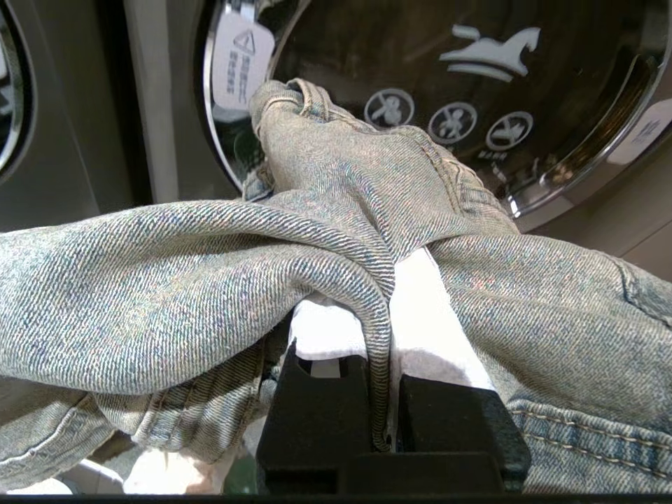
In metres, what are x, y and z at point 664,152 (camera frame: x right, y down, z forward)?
(0.406, -0.123, 0.565)

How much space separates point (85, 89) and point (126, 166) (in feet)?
0.43

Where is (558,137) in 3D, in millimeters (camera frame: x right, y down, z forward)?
(274, -140, 561)

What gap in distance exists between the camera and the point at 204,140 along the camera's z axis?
0.51 meters

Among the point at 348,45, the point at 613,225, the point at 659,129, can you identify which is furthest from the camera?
the point at 613,225

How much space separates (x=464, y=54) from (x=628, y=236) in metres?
0.47

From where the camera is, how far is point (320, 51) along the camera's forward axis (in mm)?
420

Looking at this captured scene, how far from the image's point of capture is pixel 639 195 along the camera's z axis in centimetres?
64.2

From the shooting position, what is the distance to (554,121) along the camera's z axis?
53.5 cm

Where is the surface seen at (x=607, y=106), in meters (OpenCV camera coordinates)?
(0.311, -0.166, 0.524)

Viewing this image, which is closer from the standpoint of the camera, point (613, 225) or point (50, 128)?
point (50, 128)

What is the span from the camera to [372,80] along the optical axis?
1.490 ft

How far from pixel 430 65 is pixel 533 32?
0.10m

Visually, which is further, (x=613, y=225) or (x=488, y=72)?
(x=613, y=225)

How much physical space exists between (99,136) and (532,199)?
0.56 meters

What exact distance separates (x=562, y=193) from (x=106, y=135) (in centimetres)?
58.5

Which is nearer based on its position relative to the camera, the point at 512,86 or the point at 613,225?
the point at 512,86

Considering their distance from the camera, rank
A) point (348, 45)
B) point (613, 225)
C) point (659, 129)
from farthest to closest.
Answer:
1. point (613, 225)
2. point (659, 129)
3. point (348, 45)

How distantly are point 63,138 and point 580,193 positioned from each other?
652 mm

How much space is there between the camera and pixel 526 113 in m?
0.51

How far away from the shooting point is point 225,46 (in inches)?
16.02

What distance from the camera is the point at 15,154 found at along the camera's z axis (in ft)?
1.69

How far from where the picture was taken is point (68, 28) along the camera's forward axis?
421 millimetres
